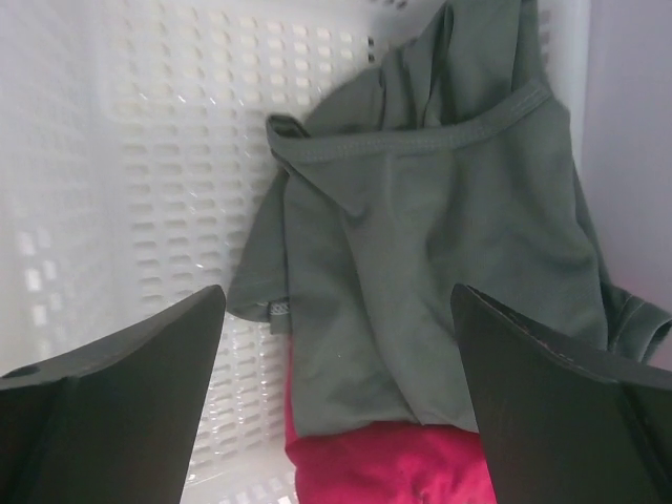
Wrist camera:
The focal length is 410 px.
Looking at this photo, what's the depth of the magenta-pink t-shirt located at x=387, y=467? In cm, please.
22.7

Going by depth from the camera, is the spot at pixel x=40, y=443 the nearer one relative to the spot at pixel x=330, y=37?
Yes

Point to a white lattice basket.
x=137, y=159

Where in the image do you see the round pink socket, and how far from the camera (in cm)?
No round pink socket in view

How far away from the viewer does the spot at pixel x=529, y=127 sit? In cm, please.
20.5

